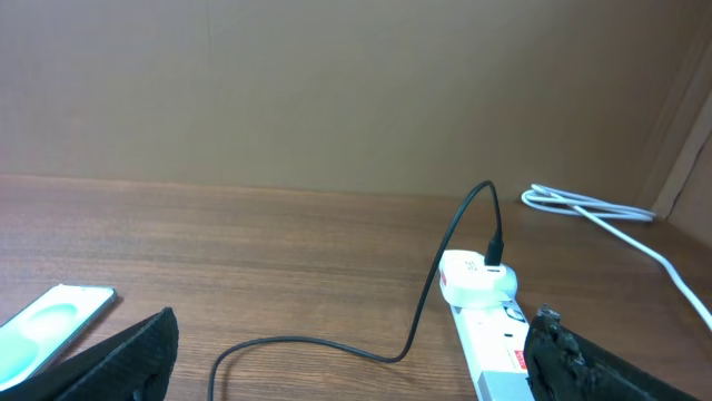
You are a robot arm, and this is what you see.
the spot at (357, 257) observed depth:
46.1 cm.
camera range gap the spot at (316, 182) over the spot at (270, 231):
13.4 cm.
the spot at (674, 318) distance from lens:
38.9 cm.
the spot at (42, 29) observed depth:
53.3 cm.
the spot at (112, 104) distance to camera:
58.0 cm.
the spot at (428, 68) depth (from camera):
55.8 cm.
